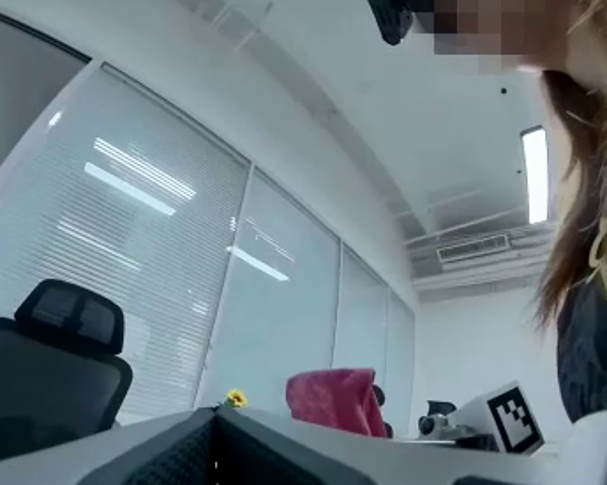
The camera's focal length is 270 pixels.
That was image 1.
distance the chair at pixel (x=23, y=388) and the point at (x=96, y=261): 55.0 centimeters
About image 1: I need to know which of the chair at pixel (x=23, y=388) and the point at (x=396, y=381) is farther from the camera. the point at (x=396, y=381)
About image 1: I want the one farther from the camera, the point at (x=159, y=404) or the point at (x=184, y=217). the point at (x=184, y=217)
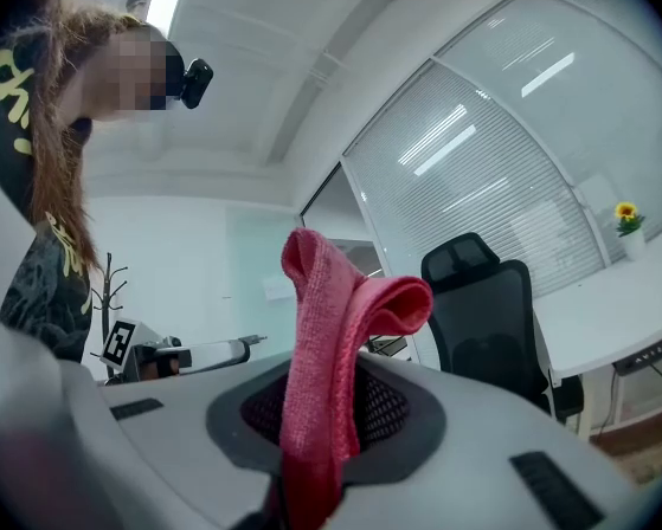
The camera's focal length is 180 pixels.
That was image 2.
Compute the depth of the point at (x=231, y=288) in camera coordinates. 145.4 centimeters
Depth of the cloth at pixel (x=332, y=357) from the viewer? 7.3 centimeters
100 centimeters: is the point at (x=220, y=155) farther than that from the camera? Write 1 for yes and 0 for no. 1
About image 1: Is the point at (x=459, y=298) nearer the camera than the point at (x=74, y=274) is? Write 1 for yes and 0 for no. 0
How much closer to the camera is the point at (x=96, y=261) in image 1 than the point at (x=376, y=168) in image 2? 42.4 centimeters
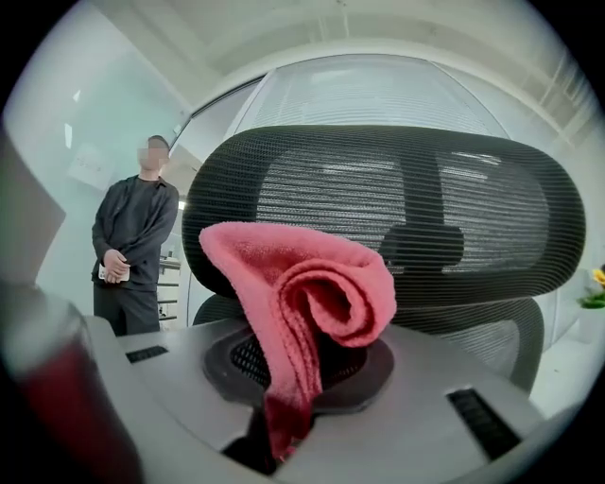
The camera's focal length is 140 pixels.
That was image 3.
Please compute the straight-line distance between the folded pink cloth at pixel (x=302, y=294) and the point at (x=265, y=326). 2.7 centimeters
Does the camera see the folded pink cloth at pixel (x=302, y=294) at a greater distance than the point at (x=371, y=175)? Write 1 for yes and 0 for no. 0
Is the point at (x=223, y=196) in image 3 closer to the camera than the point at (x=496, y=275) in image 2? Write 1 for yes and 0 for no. 1
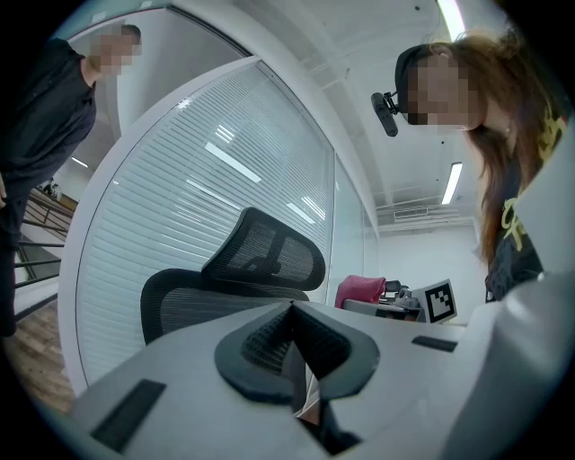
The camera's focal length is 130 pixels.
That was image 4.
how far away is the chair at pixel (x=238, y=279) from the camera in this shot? 27.8 centimeters
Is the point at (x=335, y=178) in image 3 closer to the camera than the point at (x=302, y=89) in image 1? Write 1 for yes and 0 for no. 1
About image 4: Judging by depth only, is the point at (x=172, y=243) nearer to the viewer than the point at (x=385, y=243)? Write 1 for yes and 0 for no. 1
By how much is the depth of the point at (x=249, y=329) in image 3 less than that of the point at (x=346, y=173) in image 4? 147.3 centimeters
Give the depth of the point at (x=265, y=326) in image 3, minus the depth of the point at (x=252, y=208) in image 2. -182.2 centimeters
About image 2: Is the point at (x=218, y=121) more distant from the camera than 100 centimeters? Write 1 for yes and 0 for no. 1
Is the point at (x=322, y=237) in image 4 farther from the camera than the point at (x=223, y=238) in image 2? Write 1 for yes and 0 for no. 0
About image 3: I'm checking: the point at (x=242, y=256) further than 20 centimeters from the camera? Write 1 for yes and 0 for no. 0
